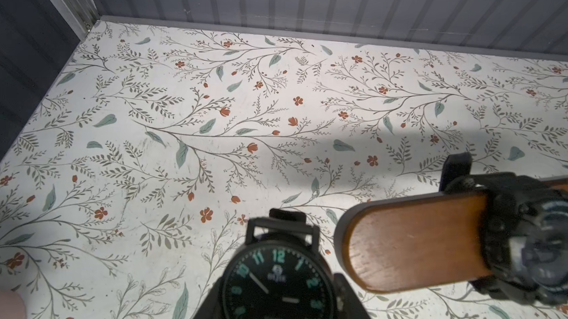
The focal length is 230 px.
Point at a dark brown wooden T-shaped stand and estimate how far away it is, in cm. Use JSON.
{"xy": [407, 244], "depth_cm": 12.2}
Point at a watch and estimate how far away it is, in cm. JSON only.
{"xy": [537, 231], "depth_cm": 10.6}
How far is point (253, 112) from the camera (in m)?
0.347
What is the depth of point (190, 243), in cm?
26.3
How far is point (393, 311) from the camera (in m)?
0.240
